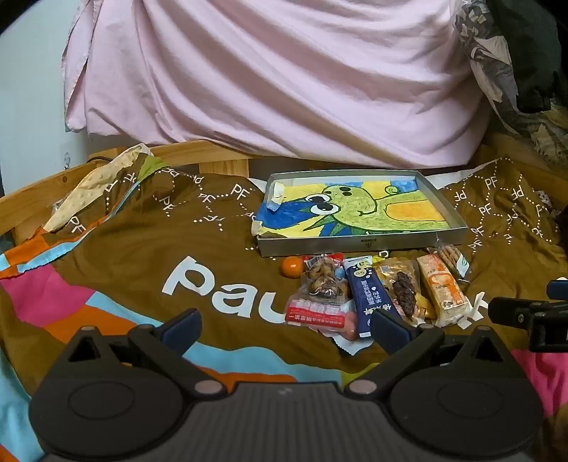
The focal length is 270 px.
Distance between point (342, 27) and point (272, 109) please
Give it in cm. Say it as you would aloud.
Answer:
thirty centimetres
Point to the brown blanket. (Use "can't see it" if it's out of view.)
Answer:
(141, 256)
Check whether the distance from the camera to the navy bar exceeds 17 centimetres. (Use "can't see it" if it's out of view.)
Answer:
yes
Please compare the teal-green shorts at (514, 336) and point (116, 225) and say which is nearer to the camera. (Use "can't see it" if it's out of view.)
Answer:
can't see it
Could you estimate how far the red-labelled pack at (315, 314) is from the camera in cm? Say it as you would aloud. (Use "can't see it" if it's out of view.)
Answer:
twenty-six centimetres
